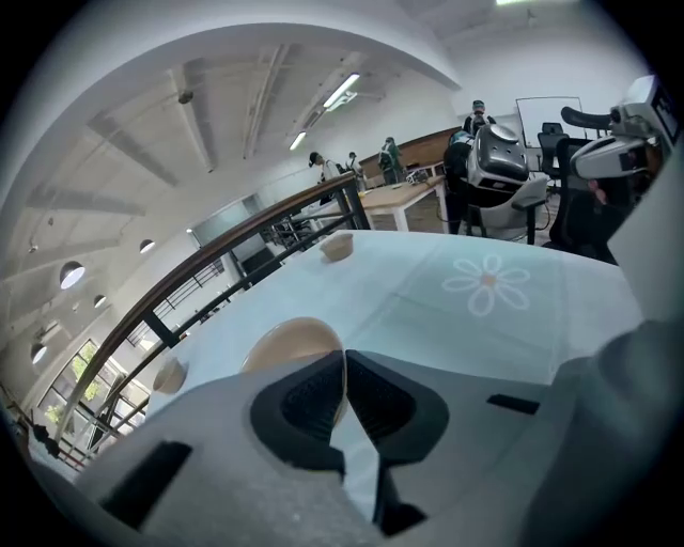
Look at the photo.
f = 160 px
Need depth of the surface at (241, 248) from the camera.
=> 579.2 centimeters
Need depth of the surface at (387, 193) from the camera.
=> 127.3 centimeters
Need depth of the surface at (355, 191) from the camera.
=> 92.7 centimeters
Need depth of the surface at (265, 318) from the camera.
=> 38.5 centimeters
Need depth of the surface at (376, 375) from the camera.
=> 6.9 centimeters
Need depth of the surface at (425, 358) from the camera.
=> 17.8 centimeters
